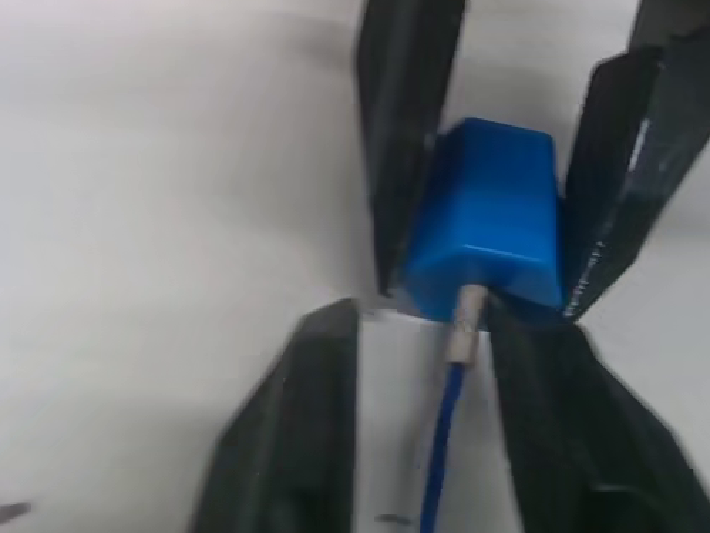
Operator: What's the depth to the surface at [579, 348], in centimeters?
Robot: About 7.6 cm.
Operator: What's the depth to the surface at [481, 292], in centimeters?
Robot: About 9.6 cm.
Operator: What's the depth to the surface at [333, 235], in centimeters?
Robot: About 12.0 cm.
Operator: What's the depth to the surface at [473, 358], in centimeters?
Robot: About 10.1 cm.
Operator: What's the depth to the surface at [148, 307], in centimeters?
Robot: About 10.8 cm.
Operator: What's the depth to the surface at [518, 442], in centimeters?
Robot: About 7.6 cm.
